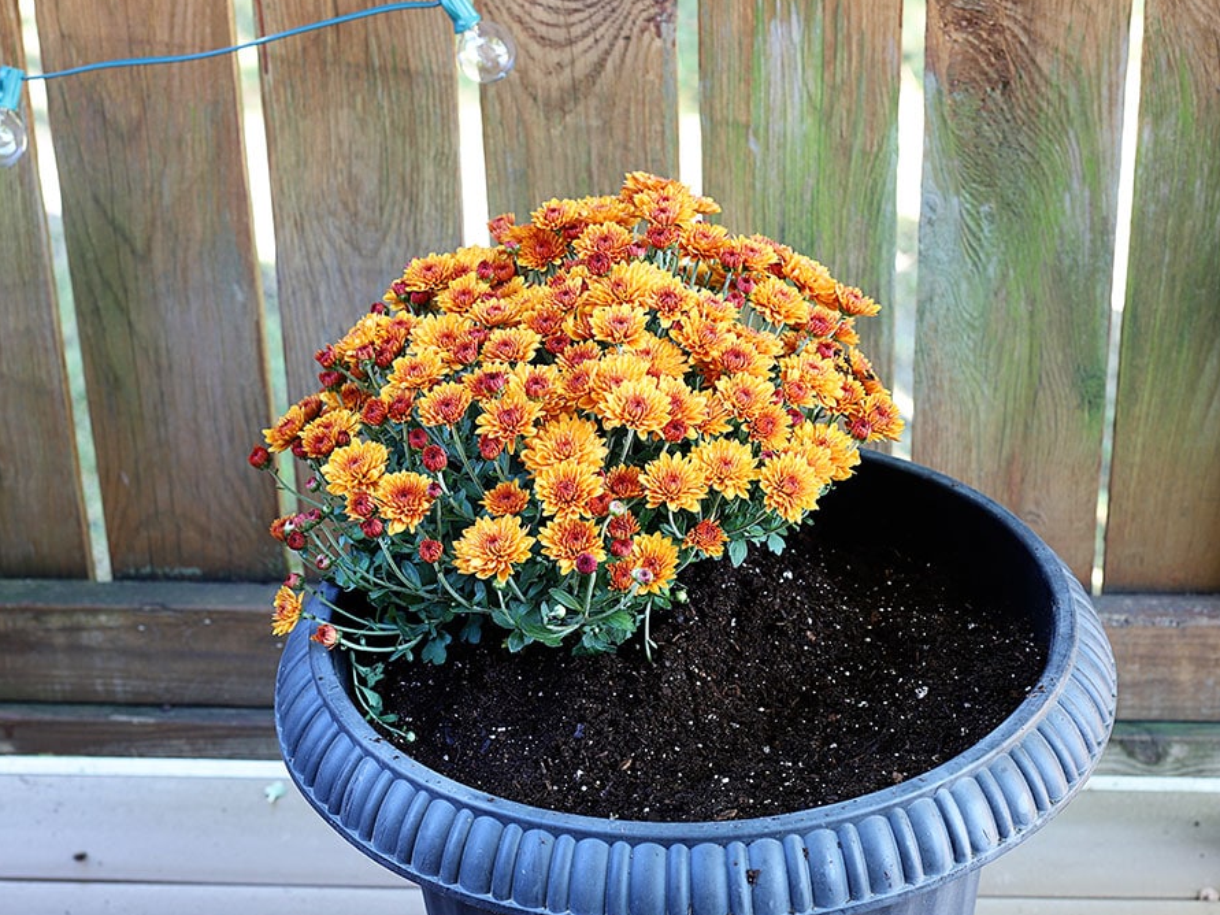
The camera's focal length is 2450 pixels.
Between the orange mum plant seen at [571, 423] and the planter rim seen at [715, 852], the distance is 1 ft.
The camera is separated from the light bulb seen at [0, 125] by 6 ft.
The range offset of pixel [1217, 288] beyond pixel [700, 852] is 2 ft.
The z-distance from the camera to the orange mum plant is 5 ft.
Depth-wise, of pixel [934, 339] and the planter rim, the nearer is the planter rim.
The estimated depth of pixel [500, 688] from the camera is 5 ft.
The estimated distance from pixel [500, 688] to the light bulb seen at [0, 125] is 2 ft.
The distance of pixel [700, 852] from pixel [1217, 288] is about 3 ft.
